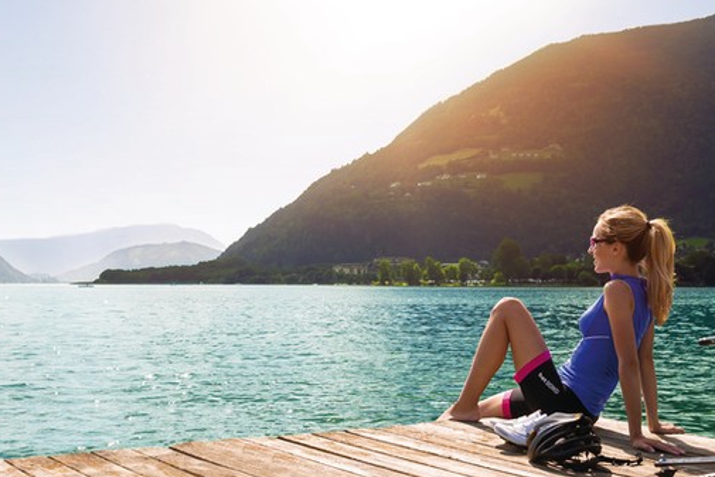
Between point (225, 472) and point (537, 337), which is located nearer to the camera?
point (225, 472)

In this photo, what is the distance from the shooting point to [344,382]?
2995 centimetres

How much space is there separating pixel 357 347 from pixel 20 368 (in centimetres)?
1786

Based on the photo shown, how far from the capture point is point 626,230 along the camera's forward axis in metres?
6.52

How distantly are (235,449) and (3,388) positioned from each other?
26.1 m

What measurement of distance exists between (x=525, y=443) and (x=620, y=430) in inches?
62.6

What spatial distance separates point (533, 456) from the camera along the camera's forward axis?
5.76m

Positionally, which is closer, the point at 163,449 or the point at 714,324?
the point at 163,449

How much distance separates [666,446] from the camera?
20.4 ft

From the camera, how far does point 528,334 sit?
279 inches

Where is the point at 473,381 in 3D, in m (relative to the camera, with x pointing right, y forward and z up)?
(1.07, 7.61, -1.34)

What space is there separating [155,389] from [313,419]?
911cm

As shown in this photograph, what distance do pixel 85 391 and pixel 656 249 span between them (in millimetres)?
25318

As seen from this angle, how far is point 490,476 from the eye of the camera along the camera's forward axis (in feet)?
18.0

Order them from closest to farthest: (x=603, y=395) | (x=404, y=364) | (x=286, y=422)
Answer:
(x=603, y=395) < (x=286, y=422) < (x=404, y=364)

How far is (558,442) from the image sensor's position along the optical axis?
569 centimetres

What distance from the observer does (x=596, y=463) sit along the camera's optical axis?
18.7 feet

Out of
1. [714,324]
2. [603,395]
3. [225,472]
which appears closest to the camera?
[225,472]

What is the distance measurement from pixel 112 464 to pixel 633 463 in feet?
12.0

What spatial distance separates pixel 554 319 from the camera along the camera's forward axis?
68.4 m

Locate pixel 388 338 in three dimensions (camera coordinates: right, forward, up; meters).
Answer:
(1.89, 51.14, -6.38)

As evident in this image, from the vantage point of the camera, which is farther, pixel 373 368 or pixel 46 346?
pixel 46 346

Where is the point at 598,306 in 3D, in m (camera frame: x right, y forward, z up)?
(1.97, 6.86, -0.57)
